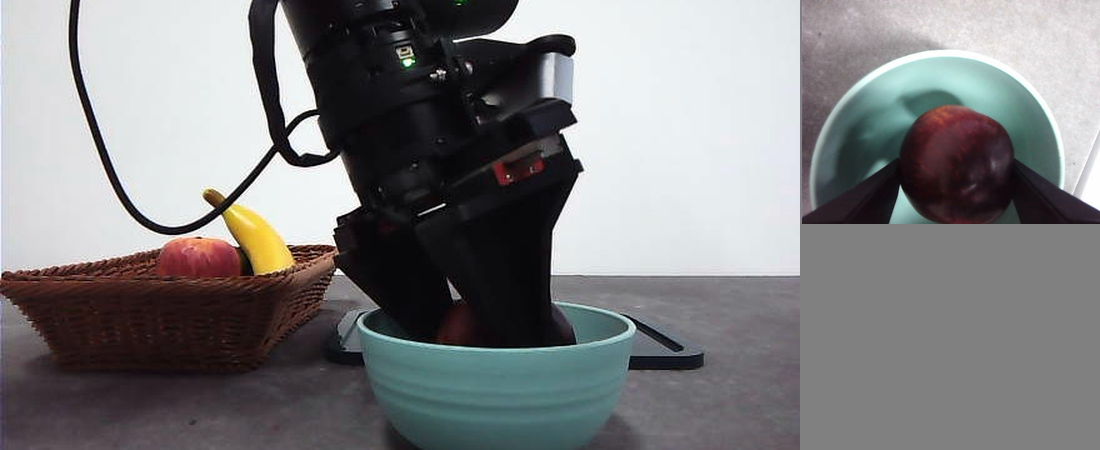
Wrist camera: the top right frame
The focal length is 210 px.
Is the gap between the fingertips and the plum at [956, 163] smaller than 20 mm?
no
